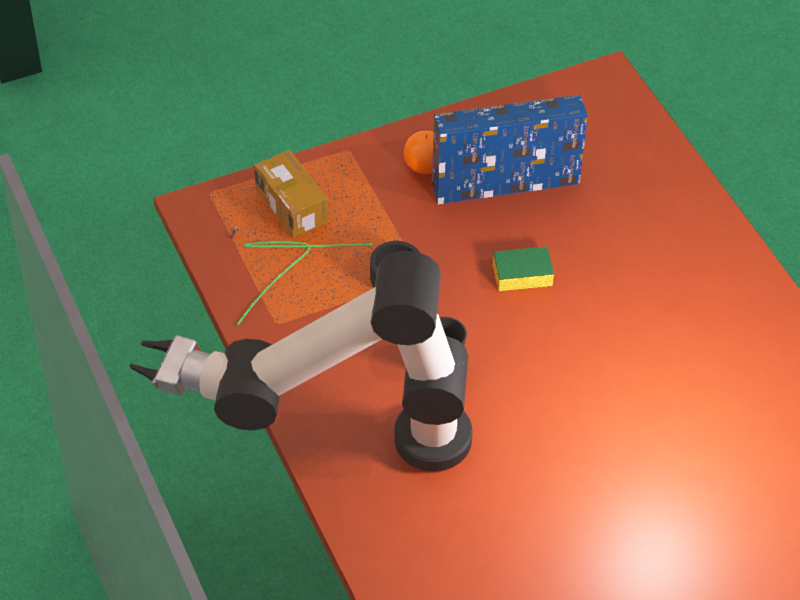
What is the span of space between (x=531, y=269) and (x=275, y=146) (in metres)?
1.63

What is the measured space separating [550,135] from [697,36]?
1.83 metres

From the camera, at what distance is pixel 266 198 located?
364.9 cm

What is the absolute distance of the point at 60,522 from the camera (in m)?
4.29

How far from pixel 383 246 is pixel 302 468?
470 mm

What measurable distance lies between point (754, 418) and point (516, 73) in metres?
2.02

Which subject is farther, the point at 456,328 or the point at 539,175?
the point at 539,175

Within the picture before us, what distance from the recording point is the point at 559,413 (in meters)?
3.37

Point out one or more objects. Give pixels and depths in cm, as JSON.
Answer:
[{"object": "box", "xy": [508, 148], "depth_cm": 358.7}]

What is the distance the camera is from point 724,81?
518.5 centimetres

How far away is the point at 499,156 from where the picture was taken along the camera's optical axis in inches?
141.66

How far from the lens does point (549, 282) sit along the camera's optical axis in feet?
11.59

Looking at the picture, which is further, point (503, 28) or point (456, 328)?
point (503, 28)

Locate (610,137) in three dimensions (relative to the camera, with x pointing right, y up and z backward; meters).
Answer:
(0.403, 0.311, -3.781)

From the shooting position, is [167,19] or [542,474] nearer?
[542,474]

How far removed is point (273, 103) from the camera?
5116 mm

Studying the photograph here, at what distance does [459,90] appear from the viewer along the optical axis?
5.15 metres

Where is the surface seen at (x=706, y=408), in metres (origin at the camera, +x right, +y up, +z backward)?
(0.524, -0.185, -3.375)
